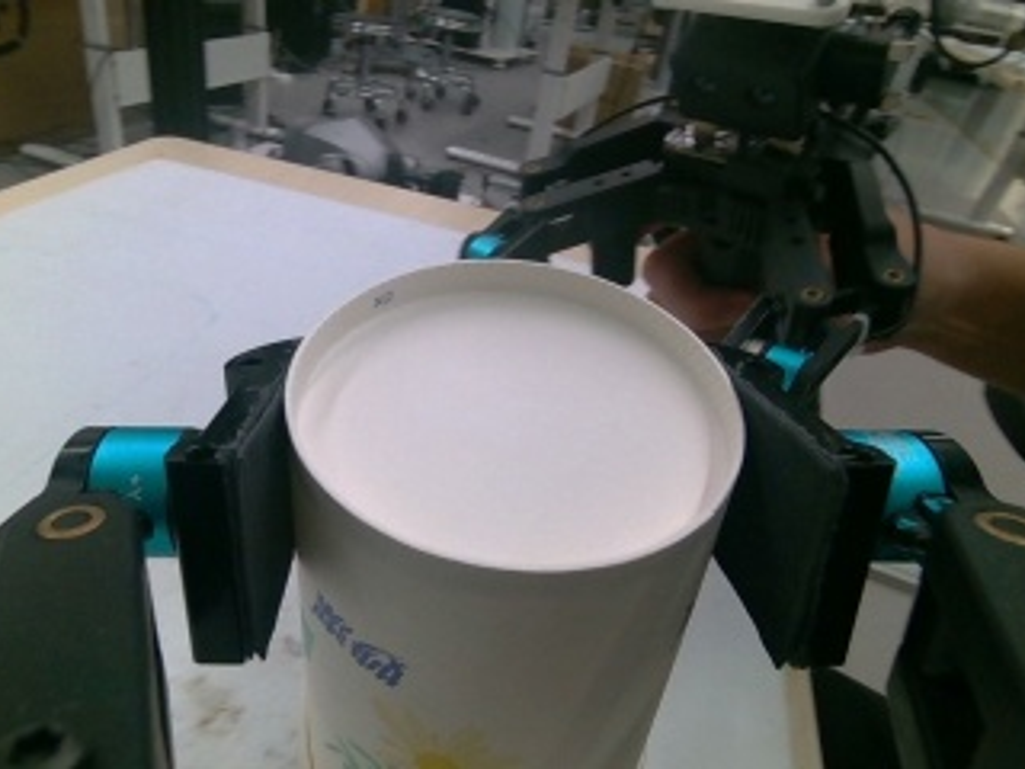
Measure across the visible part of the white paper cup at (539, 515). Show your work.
Physical size ≈ 4.7 cm
Edges: (296, 515), (719, 515)
Size in the image = 719 - 296 = 423 px
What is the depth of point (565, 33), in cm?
239.8
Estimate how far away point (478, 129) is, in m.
3.213
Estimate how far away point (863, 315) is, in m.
0.189
